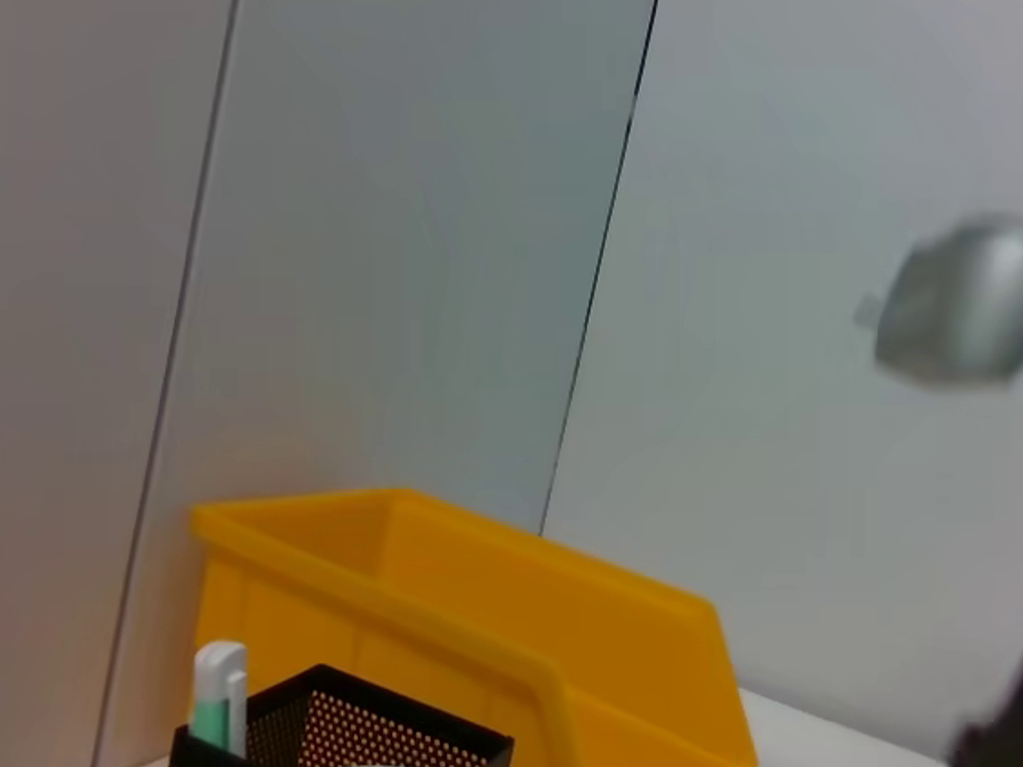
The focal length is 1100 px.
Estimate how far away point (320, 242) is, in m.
0.517
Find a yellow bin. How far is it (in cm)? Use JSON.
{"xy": [598, 687], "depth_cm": 50.8}
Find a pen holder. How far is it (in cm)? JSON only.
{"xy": [324, 720], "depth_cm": 35.9}
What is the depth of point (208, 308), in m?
0.462
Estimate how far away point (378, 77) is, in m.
0.528
